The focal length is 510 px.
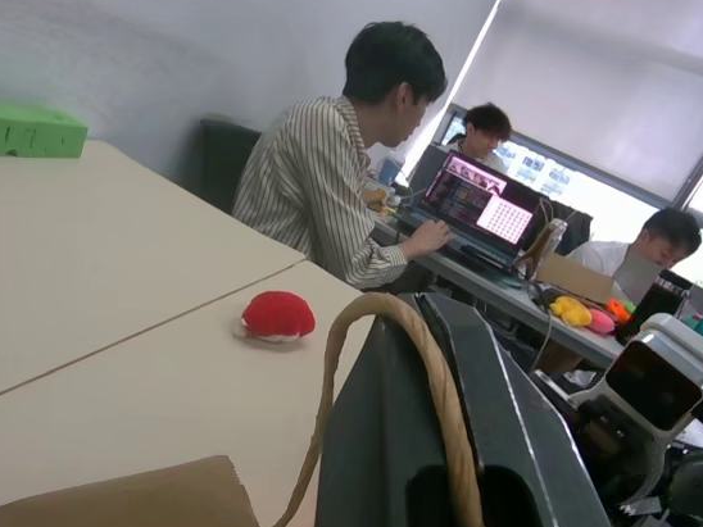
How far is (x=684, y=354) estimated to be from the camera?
0.830 feet

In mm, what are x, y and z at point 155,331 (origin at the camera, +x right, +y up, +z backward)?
(-175, -61, -456)

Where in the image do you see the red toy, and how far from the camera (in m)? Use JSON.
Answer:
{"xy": [276, 314], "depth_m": 0.495}

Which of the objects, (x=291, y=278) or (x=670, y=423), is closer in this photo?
(x=670, y=423)

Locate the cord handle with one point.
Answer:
(435, 396)

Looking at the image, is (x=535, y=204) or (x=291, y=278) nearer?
(x=291, y=278)

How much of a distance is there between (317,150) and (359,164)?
105 mm

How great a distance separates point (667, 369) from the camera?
0.822 ft

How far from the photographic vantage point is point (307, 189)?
1068 mm

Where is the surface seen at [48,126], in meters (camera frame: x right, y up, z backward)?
(-0.429, 0.195, -0.723)

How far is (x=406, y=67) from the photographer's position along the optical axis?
1005 millimetres

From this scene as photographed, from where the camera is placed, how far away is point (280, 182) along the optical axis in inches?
42.26

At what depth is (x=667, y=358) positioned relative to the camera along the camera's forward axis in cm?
25.1

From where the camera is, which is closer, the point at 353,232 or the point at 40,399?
the point at 40,399

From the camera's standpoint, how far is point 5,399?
32.1cm

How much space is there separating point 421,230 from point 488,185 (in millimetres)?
309

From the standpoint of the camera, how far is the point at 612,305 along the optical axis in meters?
1.27

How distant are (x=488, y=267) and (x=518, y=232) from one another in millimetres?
164

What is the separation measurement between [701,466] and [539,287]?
3.403 feet

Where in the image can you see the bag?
[108, 526]
